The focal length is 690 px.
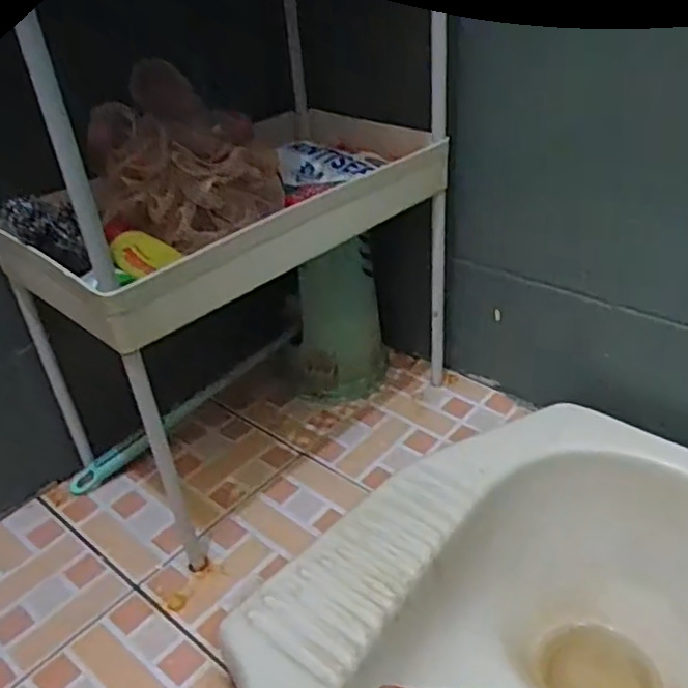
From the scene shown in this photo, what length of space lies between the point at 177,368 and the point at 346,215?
0.722 feet

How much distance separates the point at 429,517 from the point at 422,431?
15.9 cm

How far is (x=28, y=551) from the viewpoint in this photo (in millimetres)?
630

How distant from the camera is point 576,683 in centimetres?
61.2

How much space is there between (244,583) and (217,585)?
0.074ft

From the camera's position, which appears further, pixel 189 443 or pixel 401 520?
pixel 189 443

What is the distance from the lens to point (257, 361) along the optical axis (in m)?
0.761

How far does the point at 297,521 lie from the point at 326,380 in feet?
0.576

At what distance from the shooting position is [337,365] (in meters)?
0.748

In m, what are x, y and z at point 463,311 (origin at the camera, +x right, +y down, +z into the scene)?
(0.125, -0.034, 0.723)

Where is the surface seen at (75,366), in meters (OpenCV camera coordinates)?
(-0.246, 0.020, 0.632)

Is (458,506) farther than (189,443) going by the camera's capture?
No

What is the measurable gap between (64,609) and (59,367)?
0.690 ft

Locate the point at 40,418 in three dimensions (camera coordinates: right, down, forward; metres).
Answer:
(-0.321, 0.079, 0.733)

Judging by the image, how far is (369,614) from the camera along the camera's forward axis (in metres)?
0.492

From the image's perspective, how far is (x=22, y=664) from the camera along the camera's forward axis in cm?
53.2

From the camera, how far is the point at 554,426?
2.111 ft

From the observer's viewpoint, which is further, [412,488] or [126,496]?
[126,496]

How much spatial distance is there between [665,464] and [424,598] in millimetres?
250

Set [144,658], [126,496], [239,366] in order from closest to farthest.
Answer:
[144,658] < [126,496] < [239,366]

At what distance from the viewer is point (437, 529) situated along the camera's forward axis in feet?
1.808

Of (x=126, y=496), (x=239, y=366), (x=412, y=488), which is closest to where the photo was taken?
(x=412, y=488)

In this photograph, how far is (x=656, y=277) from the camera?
2.299 ft
